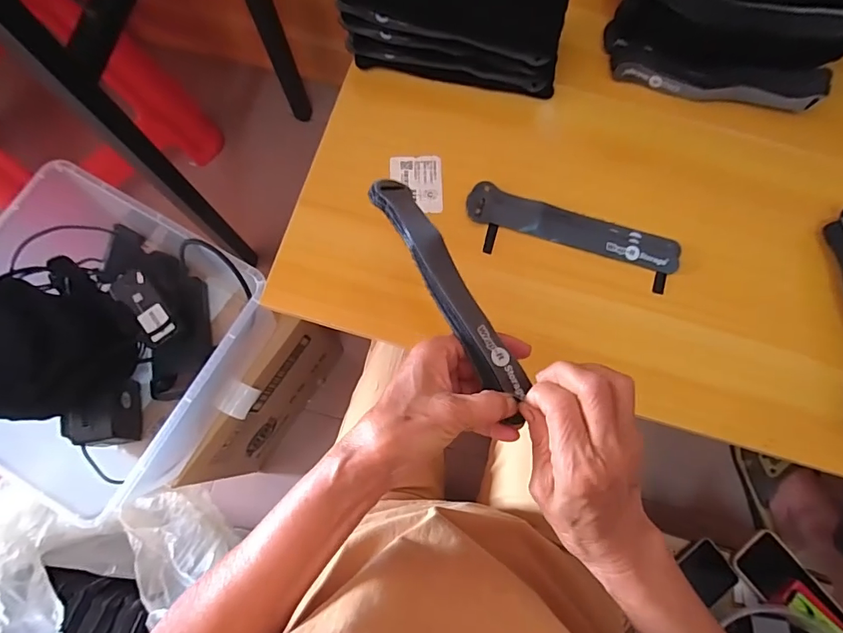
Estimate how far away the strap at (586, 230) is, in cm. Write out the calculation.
Edge pixels: (465, 205), (675, 272)
True size ≈ 20.5 cm
Apparent size = √((675 - 465)² + (272 - 205)²) = 220 px
Focal length ≈ 470 px
Depth = focal length × true size / apparent size = 470 × 20.5 / 220 = 43.8 cm
